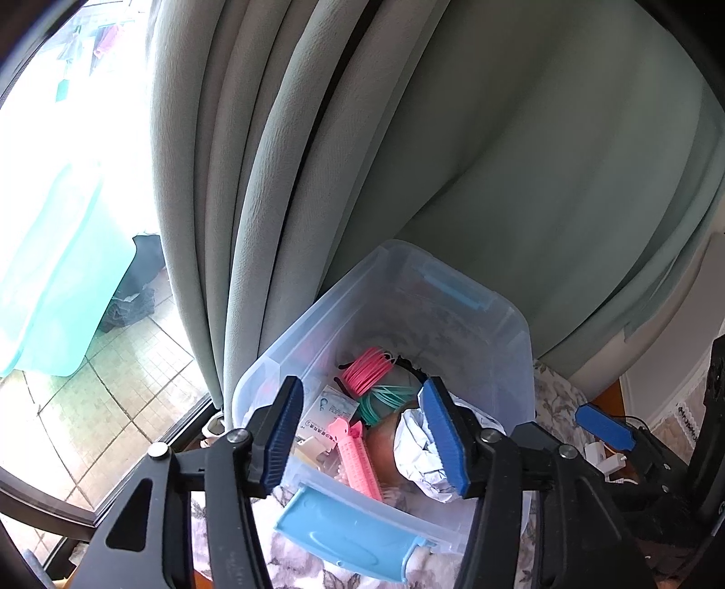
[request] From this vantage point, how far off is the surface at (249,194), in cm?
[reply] 17.6 centimeters.
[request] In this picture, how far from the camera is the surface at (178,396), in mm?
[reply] 722 millimeters.
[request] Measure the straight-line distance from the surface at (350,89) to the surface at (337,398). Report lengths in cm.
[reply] 30.6 centimeters.
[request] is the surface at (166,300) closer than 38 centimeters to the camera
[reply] Nope.
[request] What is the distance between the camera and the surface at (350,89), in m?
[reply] 0.144 meters.
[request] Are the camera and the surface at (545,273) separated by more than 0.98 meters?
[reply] Nope.
